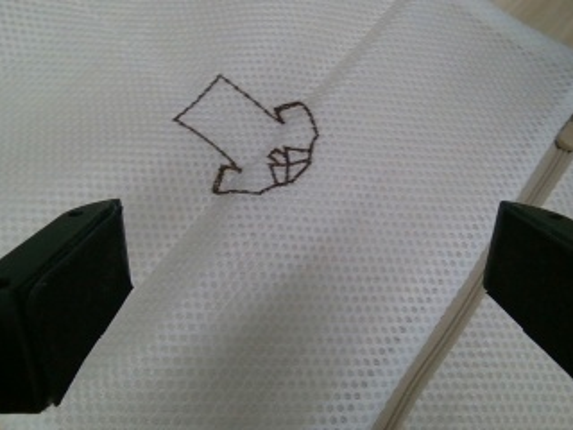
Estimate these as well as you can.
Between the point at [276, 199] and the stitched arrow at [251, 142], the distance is thirty-two millimetres.
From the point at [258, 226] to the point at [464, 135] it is one hundred fifteen millimetres.
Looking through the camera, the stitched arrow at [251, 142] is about one hundred eighty-nine millimetres away.
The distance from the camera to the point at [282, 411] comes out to one hundred fifty-eight millimetres.
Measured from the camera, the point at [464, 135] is one hundred ninety-nine millimetres away.
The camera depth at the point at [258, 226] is one hundred seventy-eight millimetres.
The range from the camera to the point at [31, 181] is one hundred seventy-seven millimetres.
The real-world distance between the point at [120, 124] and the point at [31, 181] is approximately forty-eight millimetres.
